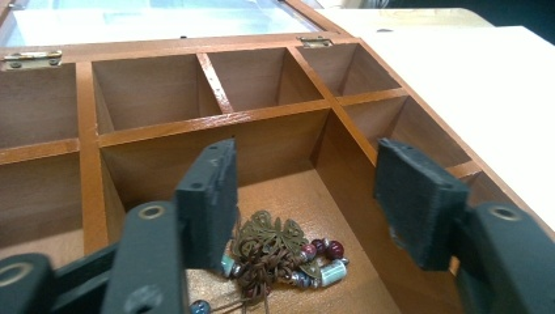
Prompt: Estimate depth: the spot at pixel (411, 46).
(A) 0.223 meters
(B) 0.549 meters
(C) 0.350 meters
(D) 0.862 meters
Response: C

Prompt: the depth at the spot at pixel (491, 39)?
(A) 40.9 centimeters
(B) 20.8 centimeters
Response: A

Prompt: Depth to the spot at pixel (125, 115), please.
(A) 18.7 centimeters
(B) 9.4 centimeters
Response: A

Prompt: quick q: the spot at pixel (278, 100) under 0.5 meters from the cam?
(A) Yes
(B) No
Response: A

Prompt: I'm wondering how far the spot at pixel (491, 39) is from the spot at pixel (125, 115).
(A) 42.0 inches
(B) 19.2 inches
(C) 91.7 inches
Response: B

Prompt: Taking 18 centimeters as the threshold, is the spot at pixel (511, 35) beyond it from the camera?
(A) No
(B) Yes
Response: B

